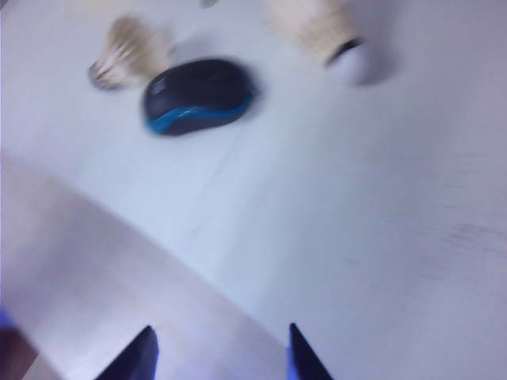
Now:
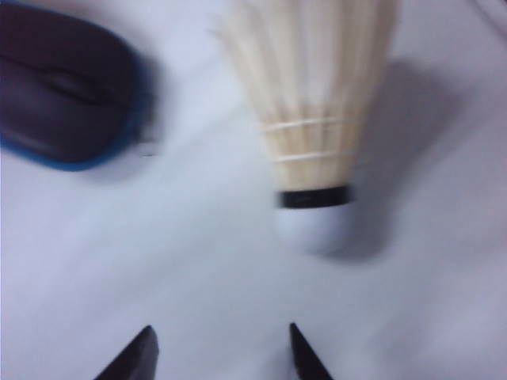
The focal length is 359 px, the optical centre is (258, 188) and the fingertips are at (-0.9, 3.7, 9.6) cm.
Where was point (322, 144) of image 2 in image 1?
[329, 28]
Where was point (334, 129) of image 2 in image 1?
[331, 19]
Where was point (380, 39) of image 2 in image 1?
out of view
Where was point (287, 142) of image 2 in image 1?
[313, 36]
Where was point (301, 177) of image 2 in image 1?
[330, 46]
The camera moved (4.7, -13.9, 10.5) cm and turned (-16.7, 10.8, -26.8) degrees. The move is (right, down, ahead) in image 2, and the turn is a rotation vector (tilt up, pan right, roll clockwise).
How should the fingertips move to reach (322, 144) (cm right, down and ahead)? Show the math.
Same point in image 1: (329, 28)
Lens distortion: small
Without the rotation = (329, 28) rotated by (16.7, -10.8, 26.8) degrees = (368, -62)
Shift in y = -62 - 144 = -206 px
Pixels from centre = -62 - 188 = -250 px
Depth = (focal length * move down - pixels from centre * move ahead) / shift = (359 * (-13.9) - (-250) * 10.5) / (-206) = (-4990.1 - (-2625)) / (-206) = -2365.1 / (-206) = 11.5 cm
Right of the camera = (x - centre x) * depth / focal length = (322 - 258) * 11.5 / 359 = 2.1 cm
Down from the camera = (y - centre y) * depth / focal length = (144 - 188) * 11.5 / 359 = -1.4 cm
Offset = (right, down, depth) - fingertips = (2.1, -1.4, 11.5) - (-0.9, 3.7, 9.6) = (3.0, -5.1, 1.9) cm
Between the fingers? no
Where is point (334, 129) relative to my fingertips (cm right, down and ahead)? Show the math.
Same point in image 1: (331, 19)
Lens distortion: small
Without the rotation = (331, 19) rotated by (16.7, -10.8, 26.8) degrees = (375, -71)
Shift in y = -71 - 129 = -200 px
Pixels from centre = -71 - 188 = -259 px
Depth = (focal length * move down - pixels from centre * move ahead) / shift = (359 * (-13.9) - (-259) * 10.5) / (-200) = (-4990.1 - (-2719.5)) / (-200) = -2270.6 / (-200) = 11.4 cm
Right of the camera = (x - centre x) * depth / focal length = (334 - 258) * 11.4 / 359 = 2.4 cm
Down from the camera = (y - centre y) * depth / focal length = (129 - 188) * 11.4 / 359 = -1.9 cm
Offset = (right, down, depth) - fingertips = (2.4, -1.9, 11.4) - (-0.9, 3.7, 9.6) = (3.3, -5.6, 1.8) cm
Between the fingers? no
